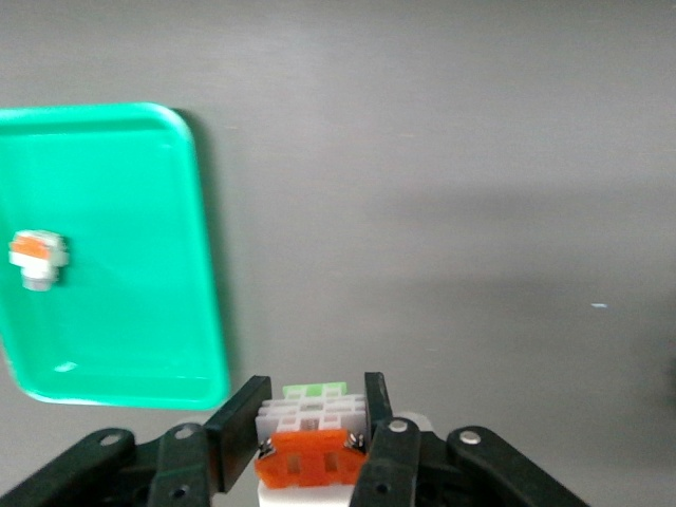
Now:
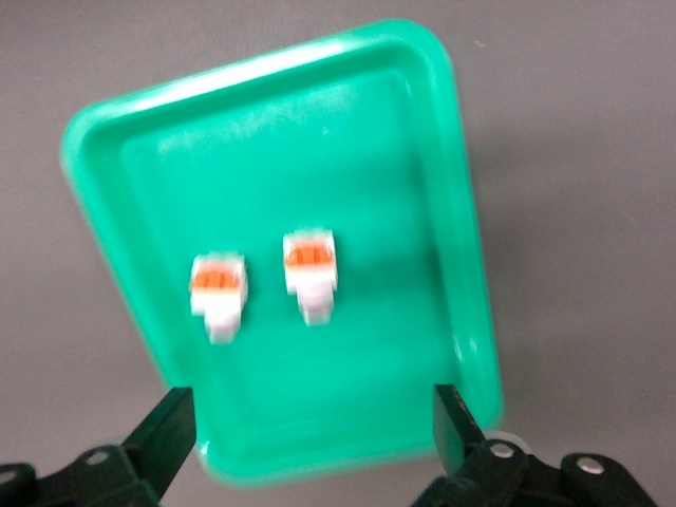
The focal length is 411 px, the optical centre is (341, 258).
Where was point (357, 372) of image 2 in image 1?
[139, 338]
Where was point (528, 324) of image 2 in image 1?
[262, 335]
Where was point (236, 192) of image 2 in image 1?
[64, 189]
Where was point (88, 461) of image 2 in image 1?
on the gripper
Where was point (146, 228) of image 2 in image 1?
out of view
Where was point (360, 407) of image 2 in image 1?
[140, 366]
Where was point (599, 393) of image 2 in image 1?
hidden
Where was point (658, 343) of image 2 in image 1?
[358, 374]
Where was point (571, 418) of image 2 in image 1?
hidden
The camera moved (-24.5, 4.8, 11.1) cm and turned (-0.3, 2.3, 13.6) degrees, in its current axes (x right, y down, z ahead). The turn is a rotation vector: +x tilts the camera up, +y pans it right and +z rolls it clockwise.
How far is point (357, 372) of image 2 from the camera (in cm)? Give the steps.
Match in image 1: (139, 338)
Lens distortion: small
Corrected for the turn = (139, 338) rotated by (0.3, -2.3, -13.6) degrees = (143, 385)
Shift in x = 143 − 357 = -214 px
Pixels from centre = 143 − 341 = -198 px
Depth = (focal length × move right − pixels from centre × move ahead) ÷ shift = (411 × (-24.5) − (-198) × 11.1) ÷ (-214) = (-10069.5 − (-2197.8)) ÷ (-214) = -7871.7 ÷ (-214) = 36.8 cm
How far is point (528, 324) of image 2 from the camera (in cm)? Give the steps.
Match in image 1: (262, 335)
Lens distortion: small
Corrected for the turn = (262, 335) rotated by (0.3, -2.3, -13.6) degrees = (265, 352)
Shift in x = 265 − 528 = -263 px
Pixels from centre = 265 − 341 = -76 px
Depth = (focal length × move right − pixels from centre × move ahead) ÷ shift = (411 × (-24.5) − (-76) × 11.1) ÷ (-263) = (-10069.5 − (-843.6)) ÷ (-263) = -9225.9 ÷ (-263) = 35.1 cm
